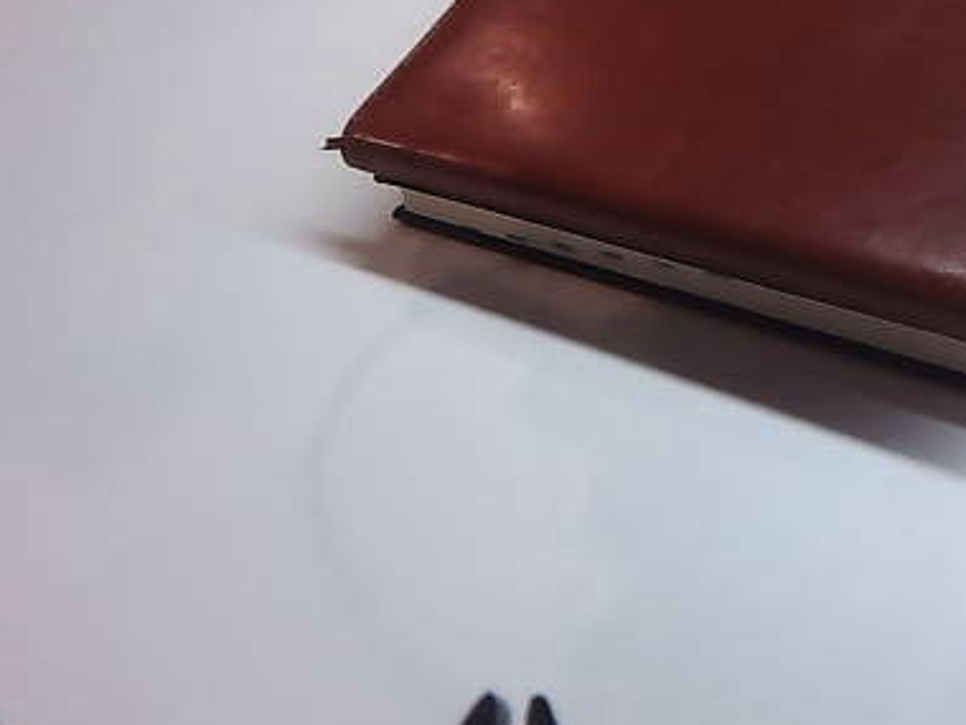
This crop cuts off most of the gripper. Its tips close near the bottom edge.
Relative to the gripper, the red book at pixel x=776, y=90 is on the right.
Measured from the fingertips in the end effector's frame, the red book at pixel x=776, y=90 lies 5.1 cm right, 5.4 cm down and 24.9 cm forward.
